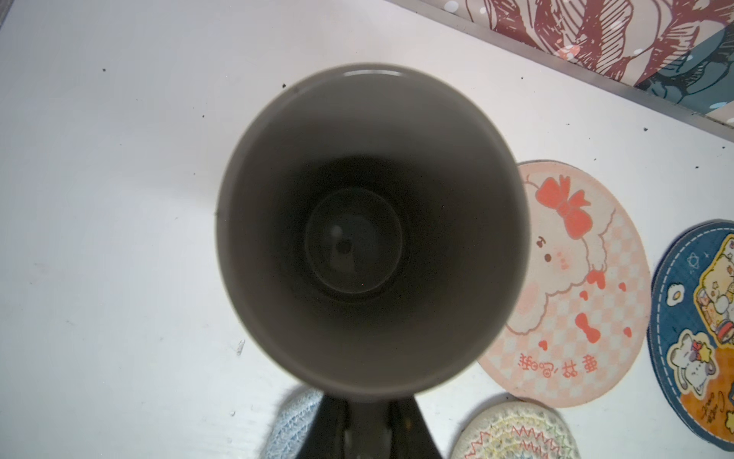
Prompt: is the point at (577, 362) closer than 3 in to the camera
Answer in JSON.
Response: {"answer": false}

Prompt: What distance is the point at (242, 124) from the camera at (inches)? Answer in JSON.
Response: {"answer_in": 7.3}

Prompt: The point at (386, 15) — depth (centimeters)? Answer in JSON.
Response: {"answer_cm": 20.9}

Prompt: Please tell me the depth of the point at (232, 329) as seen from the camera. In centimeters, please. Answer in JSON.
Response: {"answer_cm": 17.0}

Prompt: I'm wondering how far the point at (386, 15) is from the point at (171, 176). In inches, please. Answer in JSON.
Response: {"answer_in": 7.8}

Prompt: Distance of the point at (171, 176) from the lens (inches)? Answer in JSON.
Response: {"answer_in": 6.9}

